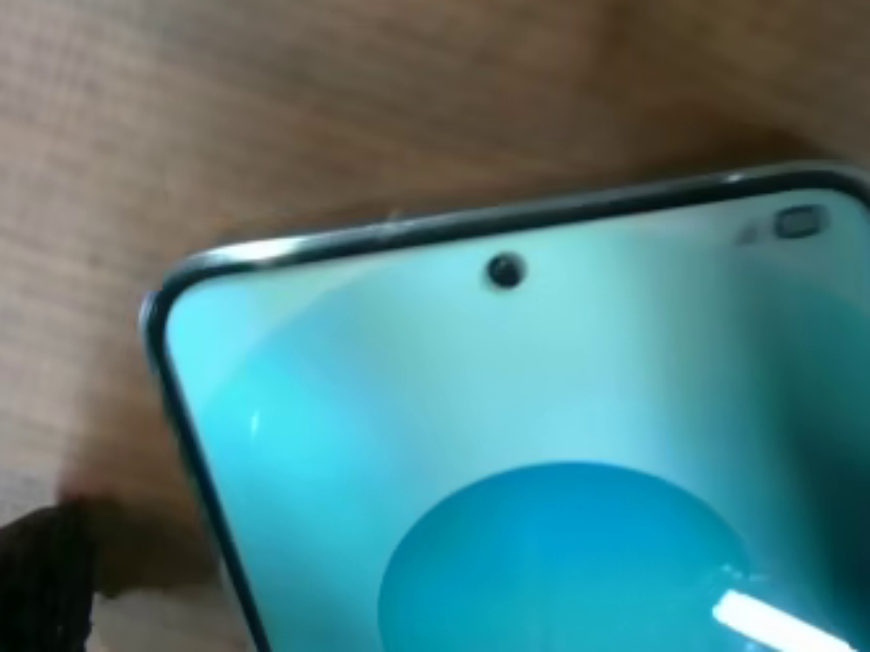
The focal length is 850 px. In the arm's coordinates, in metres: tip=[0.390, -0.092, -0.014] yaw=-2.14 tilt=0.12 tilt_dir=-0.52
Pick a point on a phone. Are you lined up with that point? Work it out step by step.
Phone: at (535, 412)
Going straight down, the gripper lands at: (491, 561)
Gap right in the picture ≈ 0.004 m
Gap up in the picture ≈ 0.020 m
Picture right, in the arm's axes = (cos(yaw), sin(yaw)) = (cos(-2.14), sin(-2.14)) = (-0.539, -0.842)
Picture up, in the arm's axes = (-sin(yaw), cos(yaw)) = (0.842, -0.539)
Move = gap right × picture right + gap up × picture up = 0.004 × (-0.539, -0.842) + 0.020 × (0.842, -0.539) = (0.015, -0.014) m
New position = tip + move = (0.390, -0.092) + (0.015, -0.014) = (0.405, -0.106) m
Length of the move = √(0.015² + (-0.014)²) = 0.021 m
Lined up (within 0.02 m)? 0.021 ≥ 0.02, so no
